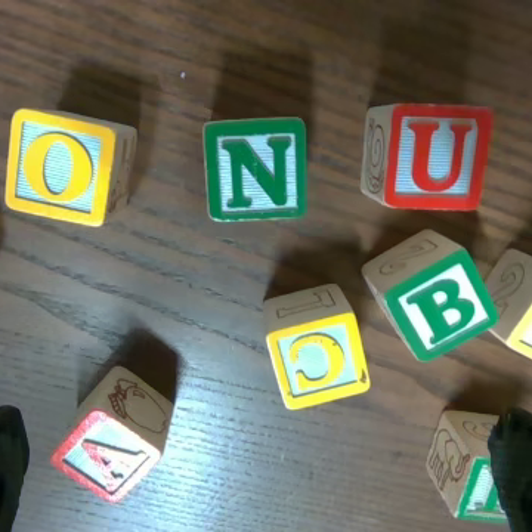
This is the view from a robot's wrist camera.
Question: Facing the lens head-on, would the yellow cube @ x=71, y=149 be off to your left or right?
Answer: Right

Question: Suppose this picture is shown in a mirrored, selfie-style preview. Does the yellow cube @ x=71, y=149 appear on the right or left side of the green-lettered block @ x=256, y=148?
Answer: Right

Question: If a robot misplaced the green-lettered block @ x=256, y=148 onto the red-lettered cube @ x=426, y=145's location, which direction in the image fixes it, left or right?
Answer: Left

